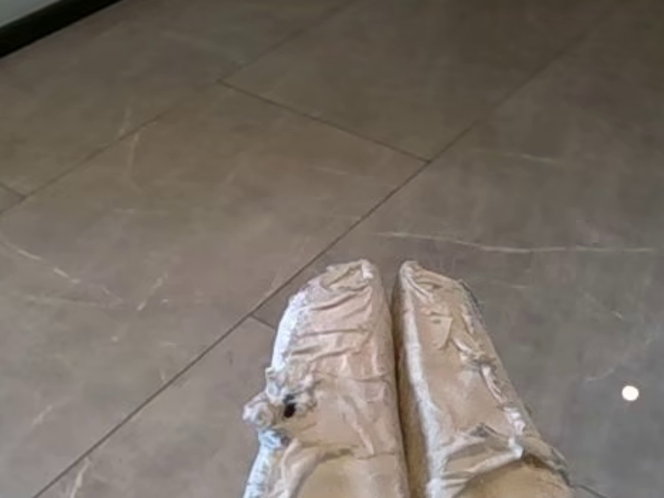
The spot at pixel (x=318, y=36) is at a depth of 169.9 cm.
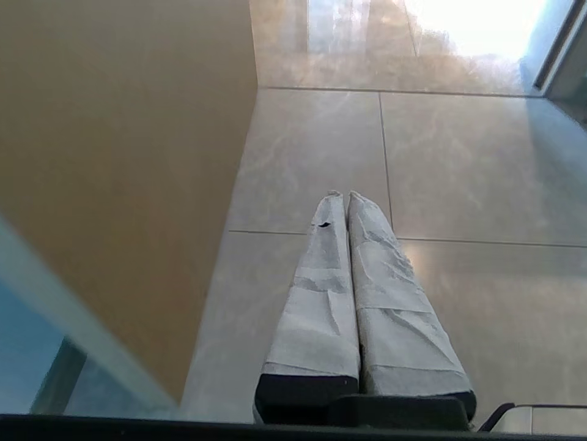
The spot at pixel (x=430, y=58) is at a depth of 145.4 cm.
